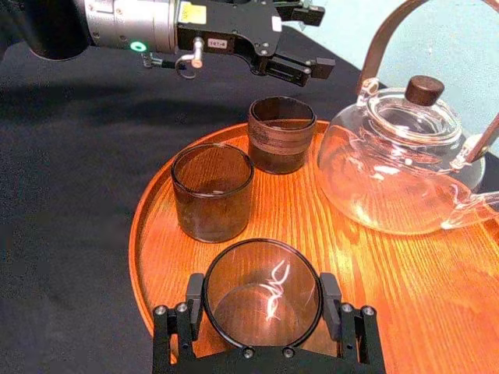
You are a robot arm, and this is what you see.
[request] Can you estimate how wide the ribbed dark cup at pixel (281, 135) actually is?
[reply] About 67 millimetres across.
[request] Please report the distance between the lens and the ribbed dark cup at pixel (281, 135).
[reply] About 298 millimetres.
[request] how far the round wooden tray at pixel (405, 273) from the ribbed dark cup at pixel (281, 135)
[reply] About 164 millimetres apart.
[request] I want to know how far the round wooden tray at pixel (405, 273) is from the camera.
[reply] 253 millimetres from the camera.
